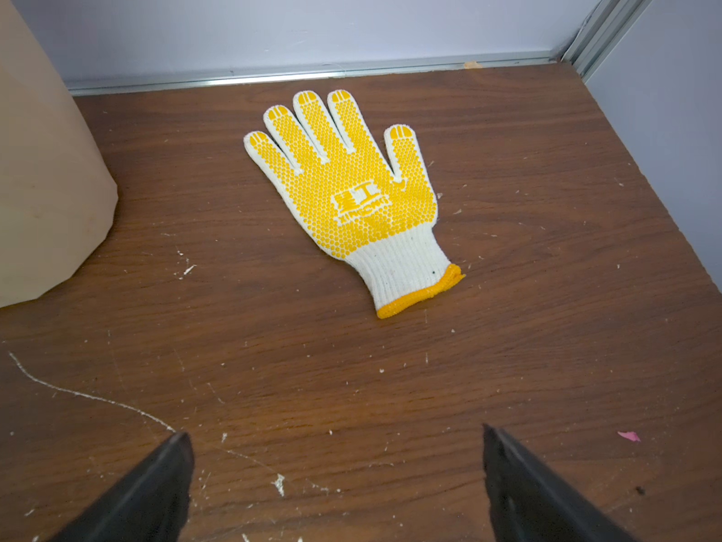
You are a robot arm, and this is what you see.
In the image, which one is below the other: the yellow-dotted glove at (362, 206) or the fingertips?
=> the fingertips
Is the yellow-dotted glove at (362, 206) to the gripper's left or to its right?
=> right
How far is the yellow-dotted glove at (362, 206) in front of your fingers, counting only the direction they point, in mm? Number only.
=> 198
